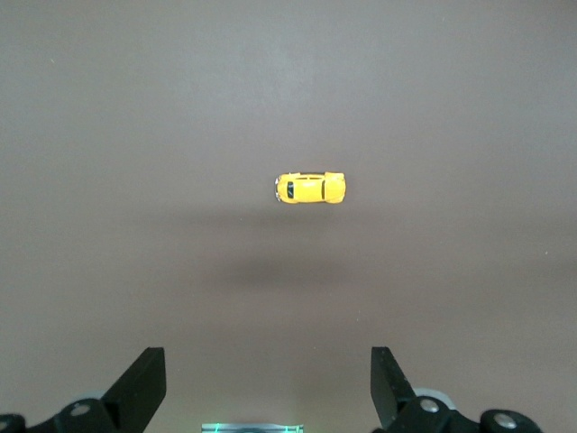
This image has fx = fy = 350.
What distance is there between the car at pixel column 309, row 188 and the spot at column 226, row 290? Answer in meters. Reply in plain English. The 3D distance between the car at pixel column 309, row 188 and the spot at column 226, row 290 comes to 0.227 metres.
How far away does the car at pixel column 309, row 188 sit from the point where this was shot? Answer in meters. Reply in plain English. Seen from the camera, the car at pixel column 309, row 188 lies at a depth of 0.527 metres.
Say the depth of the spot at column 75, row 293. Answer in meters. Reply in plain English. The photo places the spot at column 75, row 293 at a depth of 0.588 metres.
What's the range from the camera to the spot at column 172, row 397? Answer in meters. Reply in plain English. The camera's distance to the spot at column 172, row 397 comes out to 0.644 metres.
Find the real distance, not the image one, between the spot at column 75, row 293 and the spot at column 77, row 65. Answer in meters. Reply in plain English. Measured in 3D, the distance from the spot at column 75, row 293 to the spot at column 77, row 65 is 0.364 metres.
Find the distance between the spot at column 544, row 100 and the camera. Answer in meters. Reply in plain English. From the viewpoint of this photo, the spot at column 544, row 100 is 0.535 metres away.
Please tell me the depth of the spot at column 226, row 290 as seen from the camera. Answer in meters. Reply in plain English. The camera is separated from the spot at column 226, row 290 by 0.595 metres.
